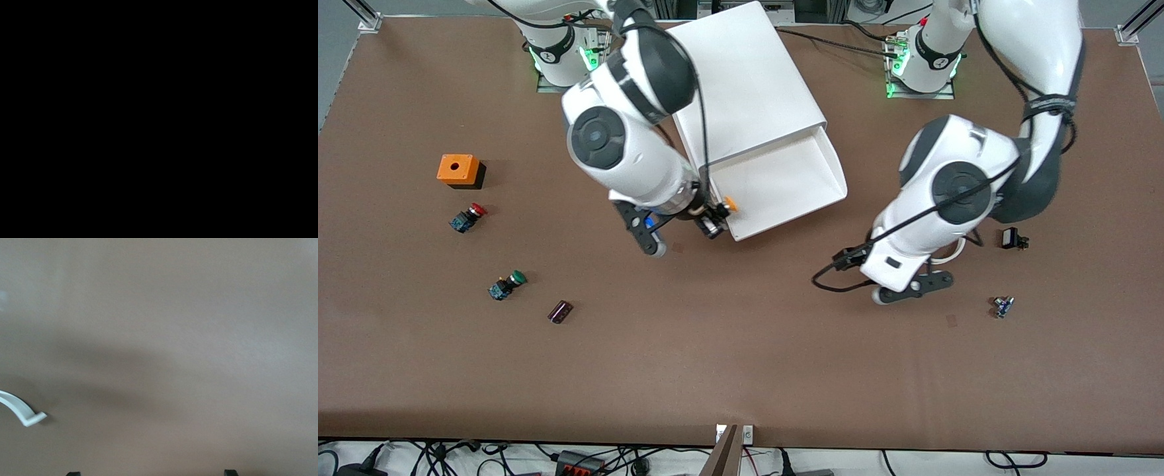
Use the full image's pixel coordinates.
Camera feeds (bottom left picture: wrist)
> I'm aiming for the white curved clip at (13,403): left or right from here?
Left.
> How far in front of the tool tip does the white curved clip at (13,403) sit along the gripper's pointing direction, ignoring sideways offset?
Around 21.4 cm.
